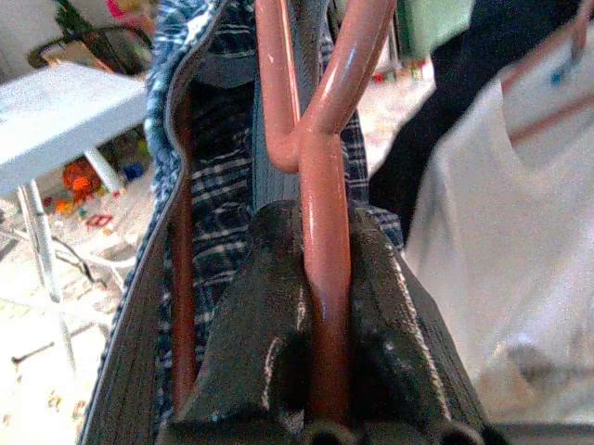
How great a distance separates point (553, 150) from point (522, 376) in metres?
0.706

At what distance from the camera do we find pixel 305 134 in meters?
0.067

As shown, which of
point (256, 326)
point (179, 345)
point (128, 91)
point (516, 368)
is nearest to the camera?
point (256, 326)

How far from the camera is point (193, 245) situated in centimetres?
14.7

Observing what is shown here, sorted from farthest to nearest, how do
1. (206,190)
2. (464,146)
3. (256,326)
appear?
(464,146)
(206,190)
(256,326)

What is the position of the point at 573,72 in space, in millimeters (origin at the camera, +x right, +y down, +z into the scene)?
(224, -118, 303)

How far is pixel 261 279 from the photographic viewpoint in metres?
0.062

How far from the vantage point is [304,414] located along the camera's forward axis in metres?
0.060

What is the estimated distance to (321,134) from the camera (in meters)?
0.067

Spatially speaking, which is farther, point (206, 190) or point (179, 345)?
point (206, 190)

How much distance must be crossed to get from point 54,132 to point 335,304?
25.18 inches

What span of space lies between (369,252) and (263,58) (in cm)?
5.3

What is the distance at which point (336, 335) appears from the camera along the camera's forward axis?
0.062 m

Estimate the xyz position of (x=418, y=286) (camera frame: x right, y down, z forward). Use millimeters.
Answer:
(21, 12, 64)

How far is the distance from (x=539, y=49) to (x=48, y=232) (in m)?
0.924

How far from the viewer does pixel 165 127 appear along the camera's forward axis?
13.0 cm

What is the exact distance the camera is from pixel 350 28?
6.1cm

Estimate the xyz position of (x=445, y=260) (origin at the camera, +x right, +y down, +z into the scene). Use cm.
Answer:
(14.4, 4.1, 36.5)

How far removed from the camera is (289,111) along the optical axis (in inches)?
3.12

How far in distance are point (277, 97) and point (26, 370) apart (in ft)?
5.080

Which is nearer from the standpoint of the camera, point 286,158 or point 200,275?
point 286,158

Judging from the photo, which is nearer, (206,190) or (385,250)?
(385,250)

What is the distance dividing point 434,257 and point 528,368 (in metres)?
0.690
